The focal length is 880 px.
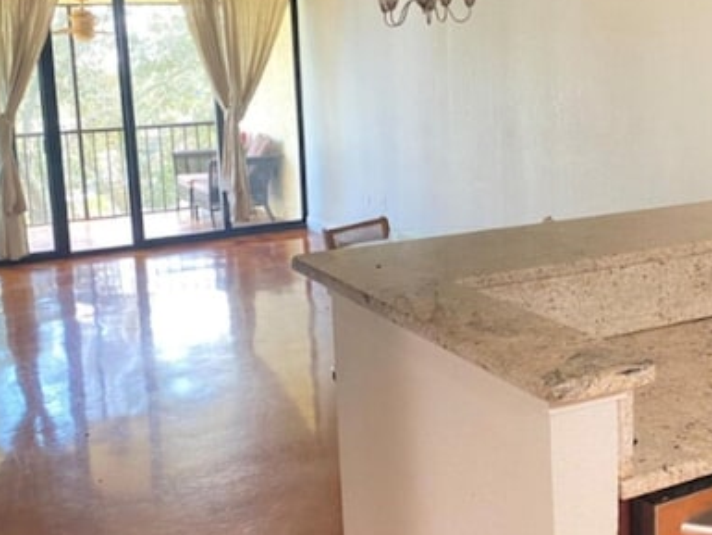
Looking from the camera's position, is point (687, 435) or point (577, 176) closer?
point (687, 435)

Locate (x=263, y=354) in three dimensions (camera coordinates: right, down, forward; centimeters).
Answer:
(-50, 47, 484)

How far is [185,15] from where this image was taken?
7.58m

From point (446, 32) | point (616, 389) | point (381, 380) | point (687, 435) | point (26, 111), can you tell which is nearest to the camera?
point (616, 389)

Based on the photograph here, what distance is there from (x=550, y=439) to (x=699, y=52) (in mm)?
2984

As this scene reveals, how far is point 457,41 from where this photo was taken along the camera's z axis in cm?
553

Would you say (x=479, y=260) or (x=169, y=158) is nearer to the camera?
(x=479, y=260)

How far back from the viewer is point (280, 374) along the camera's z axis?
450 cm

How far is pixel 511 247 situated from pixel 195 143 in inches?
254

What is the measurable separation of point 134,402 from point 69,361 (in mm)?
847

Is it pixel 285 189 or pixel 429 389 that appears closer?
pixel 429 389

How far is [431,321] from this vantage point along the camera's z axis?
60.4 inches

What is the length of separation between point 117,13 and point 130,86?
2.05 feet

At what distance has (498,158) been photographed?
5.26m

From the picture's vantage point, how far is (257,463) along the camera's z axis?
3.50m

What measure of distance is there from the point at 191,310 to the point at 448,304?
14.4ft

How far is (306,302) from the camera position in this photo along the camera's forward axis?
5.85m

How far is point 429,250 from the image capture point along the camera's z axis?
6.81 ft

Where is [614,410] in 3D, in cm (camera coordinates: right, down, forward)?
(37, 20, 128)

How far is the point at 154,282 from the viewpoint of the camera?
21.9ft

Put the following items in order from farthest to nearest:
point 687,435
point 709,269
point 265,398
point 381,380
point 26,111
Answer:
1. point 26,111
2. point 265,398
3. point 709,269
4. point 381,380
5. point 687,435

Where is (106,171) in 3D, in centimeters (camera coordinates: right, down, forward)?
(-225, -87, 793)

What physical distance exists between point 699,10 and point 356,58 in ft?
12.3
